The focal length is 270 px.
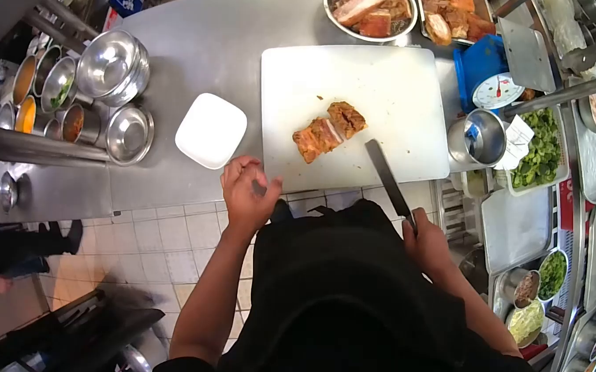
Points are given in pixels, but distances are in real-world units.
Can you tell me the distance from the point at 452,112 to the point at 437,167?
0.166 metres

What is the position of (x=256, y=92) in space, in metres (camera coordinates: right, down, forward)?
(-0.102, -0.221, 0.617)

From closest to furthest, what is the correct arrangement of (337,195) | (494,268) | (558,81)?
(558,81), (494,268), (337,195)

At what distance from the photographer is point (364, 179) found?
0.605 metres

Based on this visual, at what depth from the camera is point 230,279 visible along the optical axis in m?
0.437

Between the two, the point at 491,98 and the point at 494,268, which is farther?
the point at 494,268

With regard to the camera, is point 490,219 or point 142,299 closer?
point 490,219

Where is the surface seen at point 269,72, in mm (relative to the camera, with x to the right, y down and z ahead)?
(-74, -269, 609)

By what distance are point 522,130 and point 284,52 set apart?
2.130 ft

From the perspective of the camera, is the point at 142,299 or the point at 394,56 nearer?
the point at 394,56

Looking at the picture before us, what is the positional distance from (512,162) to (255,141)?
0.681 metres

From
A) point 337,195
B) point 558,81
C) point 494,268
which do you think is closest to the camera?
point 558,81

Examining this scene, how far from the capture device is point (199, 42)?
618 mm

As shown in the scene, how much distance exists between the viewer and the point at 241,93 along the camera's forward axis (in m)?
0.621

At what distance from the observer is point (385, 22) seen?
0.525 meters

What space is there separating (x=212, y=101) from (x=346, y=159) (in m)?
0.332

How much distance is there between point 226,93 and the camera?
2.045 ft

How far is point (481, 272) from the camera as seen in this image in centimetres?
122.1

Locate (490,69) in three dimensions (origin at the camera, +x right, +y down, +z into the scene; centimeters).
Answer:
(44.6, -27.7, 48.0)

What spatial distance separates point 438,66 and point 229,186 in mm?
591

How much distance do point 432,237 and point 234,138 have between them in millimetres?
453

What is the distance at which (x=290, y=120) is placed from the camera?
1.996ft

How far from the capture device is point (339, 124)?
0.556m
